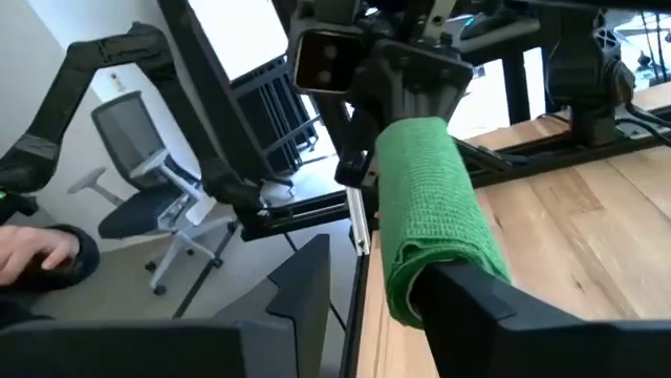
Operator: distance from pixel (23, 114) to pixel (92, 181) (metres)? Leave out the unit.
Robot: 0.67
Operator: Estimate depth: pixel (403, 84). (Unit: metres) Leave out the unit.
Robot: 0.19
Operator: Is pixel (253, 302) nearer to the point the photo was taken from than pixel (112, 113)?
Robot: yes
